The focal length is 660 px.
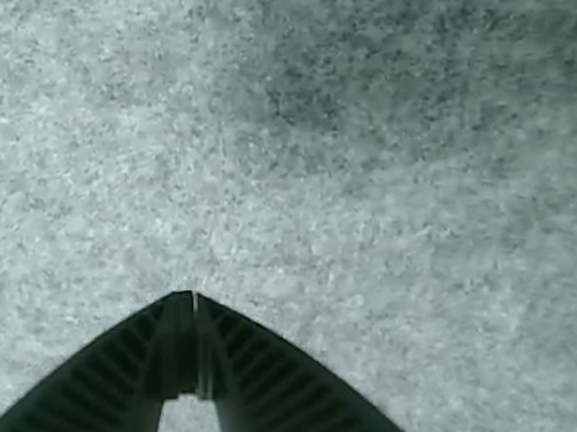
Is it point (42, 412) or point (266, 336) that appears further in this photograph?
point (266, 336)

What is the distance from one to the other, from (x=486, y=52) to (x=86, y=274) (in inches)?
4.54

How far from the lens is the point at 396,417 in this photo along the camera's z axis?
0.193 m

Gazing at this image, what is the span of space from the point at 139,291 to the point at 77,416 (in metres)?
0.084

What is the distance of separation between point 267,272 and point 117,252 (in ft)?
0.132

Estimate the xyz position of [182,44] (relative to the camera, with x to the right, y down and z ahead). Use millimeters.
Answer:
(-25, -41, 156)

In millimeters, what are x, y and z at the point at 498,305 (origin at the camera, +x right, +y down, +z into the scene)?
(55, 24, 183)

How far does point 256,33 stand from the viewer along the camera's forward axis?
156 mm

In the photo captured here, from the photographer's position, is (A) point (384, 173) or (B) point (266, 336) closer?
(B) point (266, 336)

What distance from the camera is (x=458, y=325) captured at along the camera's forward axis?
0.184 metres

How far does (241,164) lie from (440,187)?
0.166 ft

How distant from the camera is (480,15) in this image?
0.517ft

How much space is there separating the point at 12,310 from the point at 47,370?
21 millimetres

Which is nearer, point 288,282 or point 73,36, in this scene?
point 73,36

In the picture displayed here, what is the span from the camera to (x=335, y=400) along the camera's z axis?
10.1 centimetres

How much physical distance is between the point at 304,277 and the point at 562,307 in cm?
6.9

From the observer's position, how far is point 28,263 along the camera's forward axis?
174 millimetres

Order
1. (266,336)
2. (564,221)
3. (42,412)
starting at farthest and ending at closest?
1. (564,221)
2. (266,336)
3. (42,412)

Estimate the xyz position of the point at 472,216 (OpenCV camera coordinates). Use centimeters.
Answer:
(4.7, 0.0, 17.4)

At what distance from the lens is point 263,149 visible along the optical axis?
16.6 cm

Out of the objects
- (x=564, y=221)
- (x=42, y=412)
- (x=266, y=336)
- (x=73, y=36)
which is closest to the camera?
(x=42, y=412)

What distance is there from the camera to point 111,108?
0.161 metres

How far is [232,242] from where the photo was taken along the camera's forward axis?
0.174m
